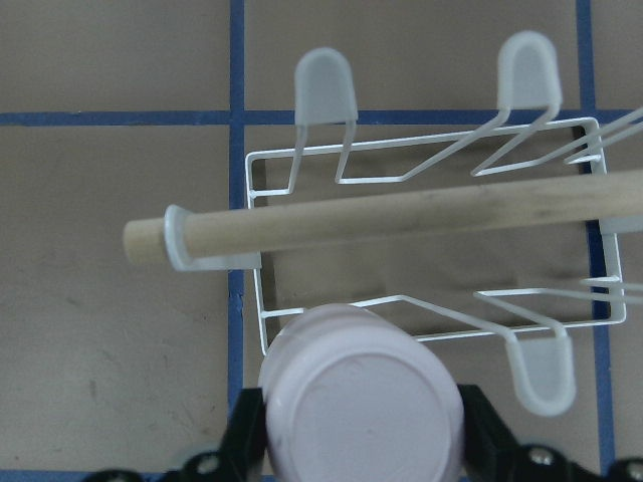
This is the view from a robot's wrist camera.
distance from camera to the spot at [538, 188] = 13 cm.
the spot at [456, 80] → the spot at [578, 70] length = 8 cm.
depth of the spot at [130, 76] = 32 cm.
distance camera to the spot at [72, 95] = 32 cm.
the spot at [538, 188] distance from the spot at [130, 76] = 28 cm.
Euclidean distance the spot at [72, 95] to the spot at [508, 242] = 31 cm.
